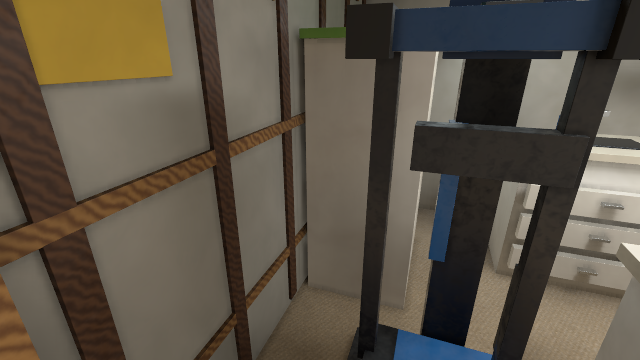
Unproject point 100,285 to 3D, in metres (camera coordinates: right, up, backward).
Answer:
(-0.571, -0.274, -0.809)

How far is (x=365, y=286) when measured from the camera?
1193 mm

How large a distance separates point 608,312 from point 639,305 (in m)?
1.114

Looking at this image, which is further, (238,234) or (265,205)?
(265,205)

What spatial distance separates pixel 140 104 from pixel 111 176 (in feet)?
0.705

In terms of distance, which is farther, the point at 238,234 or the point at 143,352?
the point at 238,234

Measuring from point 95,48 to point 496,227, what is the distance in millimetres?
2886

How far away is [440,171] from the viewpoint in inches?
36.47

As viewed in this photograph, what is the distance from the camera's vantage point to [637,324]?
127.3 centimetres

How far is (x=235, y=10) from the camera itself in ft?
3.976

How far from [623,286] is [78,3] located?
316.1 centimetres

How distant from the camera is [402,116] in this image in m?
1.682

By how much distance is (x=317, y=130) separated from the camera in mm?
1881

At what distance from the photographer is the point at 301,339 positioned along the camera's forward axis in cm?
190.0

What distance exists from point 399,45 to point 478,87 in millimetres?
341

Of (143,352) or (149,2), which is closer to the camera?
(149,2)

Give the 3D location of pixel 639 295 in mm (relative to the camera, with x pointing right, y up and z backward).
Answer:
(1319, -477, -1284)

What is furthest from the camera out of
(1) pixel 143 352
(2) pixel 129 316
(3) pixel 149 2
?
(1) pixel 143 352

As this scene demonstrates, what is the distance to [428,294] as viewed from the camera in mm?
1317

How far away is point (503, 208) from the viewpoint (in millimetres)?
2508

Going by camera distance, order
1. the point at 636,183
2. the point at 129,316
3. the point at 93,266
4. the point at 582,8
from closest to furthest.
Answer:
the point at 582,8, the point at 93,266, the point at 129,316, the point at 636,183

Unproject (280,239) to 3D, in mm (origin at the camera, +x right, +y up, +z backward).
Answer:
(-239, -361, -1884)

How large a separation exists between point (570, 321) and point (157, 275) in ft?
8.108
